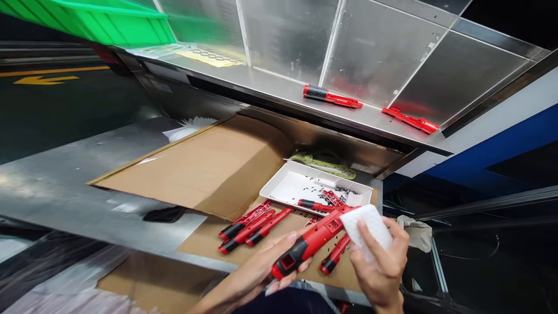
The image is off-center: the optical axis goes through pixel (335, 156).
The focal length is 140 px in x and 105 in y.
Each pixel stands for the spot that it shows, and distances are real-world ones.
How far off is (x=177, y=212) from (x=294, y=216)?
0.34m

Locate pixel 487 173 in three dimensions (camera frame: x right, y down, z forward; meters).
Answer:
(0.668, 0.100, 0.624)

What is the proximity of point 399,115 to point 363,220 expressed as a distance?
14.61 inches

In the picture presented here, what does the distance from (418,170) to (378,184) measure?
207mm

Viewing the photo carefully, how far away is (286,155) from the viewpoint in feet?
2.22

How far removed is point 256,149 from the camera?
0.50 metres

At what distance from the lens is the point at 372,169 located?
74.7 centimetres

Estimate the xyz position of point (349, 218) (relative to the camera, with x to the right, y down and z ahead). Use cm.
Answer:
(2.1, 12.5, 21.6)

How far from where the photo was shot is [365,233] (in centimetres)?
20.6

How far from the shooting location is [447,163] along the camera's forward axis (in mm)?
608

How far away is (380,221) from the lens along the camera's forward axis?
0.22 m

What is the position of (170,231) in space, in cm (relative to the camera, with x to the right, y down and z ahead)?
(-46.4, 27.9, 39.9)

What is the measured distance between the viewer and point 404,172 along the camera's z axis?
2.226 ft

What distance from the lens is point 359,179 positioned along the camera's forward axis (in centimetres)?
72.6

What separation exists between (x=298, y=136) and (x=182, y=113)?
1.766ft

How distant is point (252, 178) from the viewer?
0.49m
